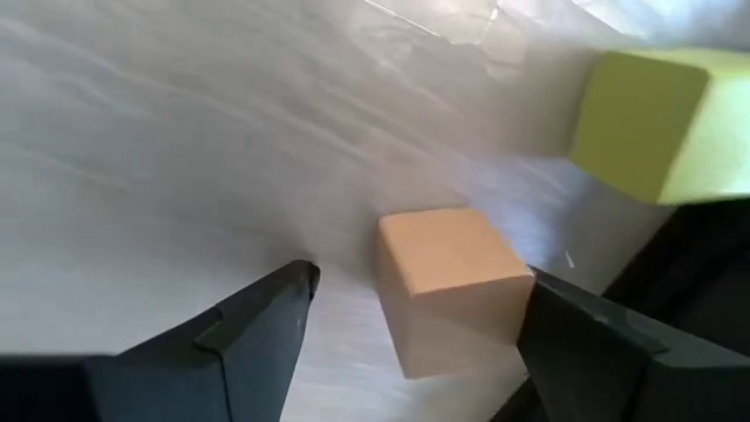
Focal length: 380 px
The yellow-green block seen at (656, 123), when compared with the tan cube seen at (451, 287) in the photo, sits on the right.
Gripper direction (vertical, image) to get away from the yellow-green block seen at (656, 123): down.
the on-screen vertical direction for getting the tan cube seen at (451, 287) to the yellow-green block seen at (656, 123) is up
